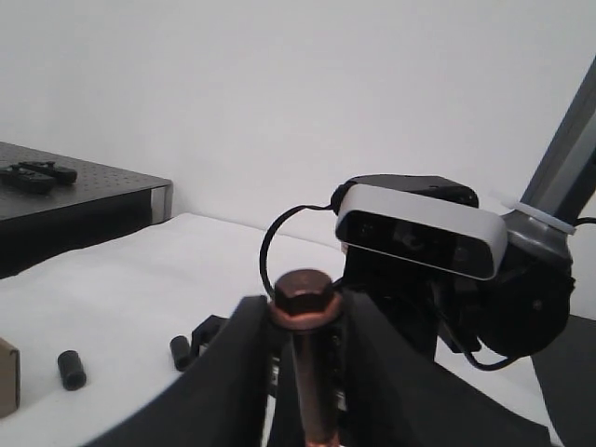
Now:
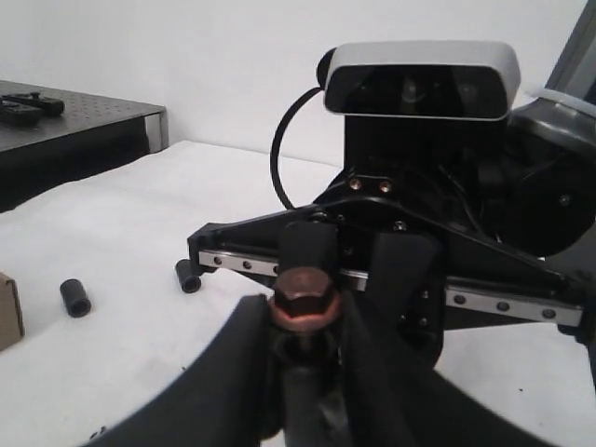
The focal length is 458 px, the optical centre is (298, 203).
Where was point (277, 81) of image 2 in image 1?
[280, 163]
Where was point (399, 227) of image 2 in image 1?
hidden
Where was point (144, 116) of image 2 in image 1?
[151, 189]
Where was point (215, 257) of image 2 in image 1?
hidden
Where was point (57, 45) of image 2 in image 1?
[75, 117]
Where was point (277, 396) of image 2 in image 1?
moved
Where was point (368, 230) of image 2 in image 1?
hidden
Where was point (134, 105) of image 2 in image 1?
[142, 178]
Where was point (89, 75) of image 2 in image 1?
[102, 147]
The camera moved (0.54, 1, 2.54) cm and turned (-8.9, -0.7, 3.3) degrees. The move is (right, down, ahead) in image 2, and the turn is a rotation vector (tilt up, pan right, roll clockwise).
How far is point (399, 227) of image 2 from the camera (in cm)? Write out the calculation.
In image 1: hidden, so can't triangulate
Estimated depth ~ 17.5 cm
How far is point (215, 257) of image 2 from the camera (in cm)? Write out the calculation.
In image 1: hidden, so can't triangulate
Estimated depth ~ 20.0 cm
